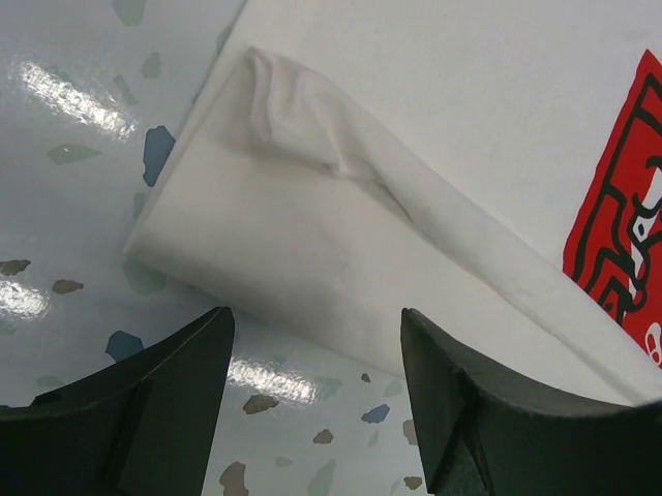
Prompt: Nudging the red logo at (612, 253) so it sits further from the image's vertical centre line means moving it which way, right or left?
Response: right

Prompt: If a right-to-left scan line sweeps across the photo, does it pass the gripper after or before the red logo at (612, 253)?
Response: after

